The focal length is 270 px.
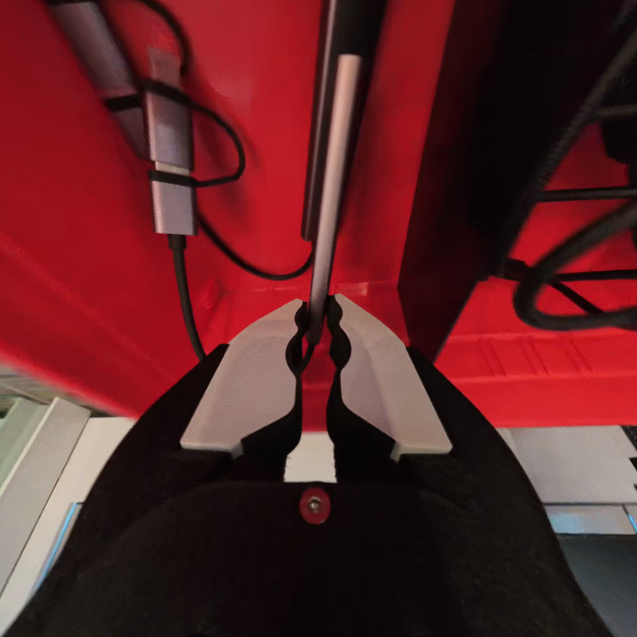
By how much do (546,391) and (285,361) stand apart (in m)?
0.150

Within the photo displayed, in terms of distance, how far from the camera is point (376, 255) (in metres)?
0.176

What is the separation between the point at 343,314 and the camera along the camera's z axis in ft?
0.367

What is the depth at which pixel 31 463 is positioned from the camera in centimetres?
212.4

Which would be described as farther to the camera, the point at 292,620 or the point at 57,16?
the point at 57,16

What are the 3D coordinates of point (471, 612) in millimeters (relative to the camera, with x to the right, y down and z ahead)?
(22, 42, 38)

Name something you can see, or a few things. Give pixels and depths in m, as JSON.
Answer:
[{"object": "slim grey hub", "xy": [339, 165], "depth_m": 0.095}, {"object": "red bin", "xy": [69, 241], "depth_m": 0.093}, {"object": "black divider", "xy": [448, 172], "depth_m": 0.099}]

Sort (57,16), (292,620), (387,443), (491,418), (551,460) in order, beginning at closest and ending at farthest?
(292,620), (387,443), (57,16), (491,418), (551,460)

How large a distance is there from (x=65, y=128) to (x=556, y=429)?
10.355 ft

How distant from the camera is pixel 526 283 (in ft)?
0.200

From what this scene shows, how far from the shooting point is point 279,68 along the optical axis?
0.103 metres

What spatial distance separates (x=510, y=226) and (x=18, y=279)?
0.446ft

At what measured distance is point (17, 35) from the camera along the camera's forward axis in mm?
77

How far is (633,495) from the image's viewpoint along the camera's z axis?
1986 millimetres

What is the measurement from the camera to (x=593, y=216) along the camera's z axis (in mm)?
150

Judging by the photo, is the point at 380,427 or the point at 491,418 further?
the point at 491,418

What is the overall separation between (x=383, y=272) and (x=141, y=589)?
0.180m

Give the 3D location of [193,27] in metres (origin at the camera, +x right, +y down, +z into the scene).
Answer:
(-0.044, -0.102, 0.094)
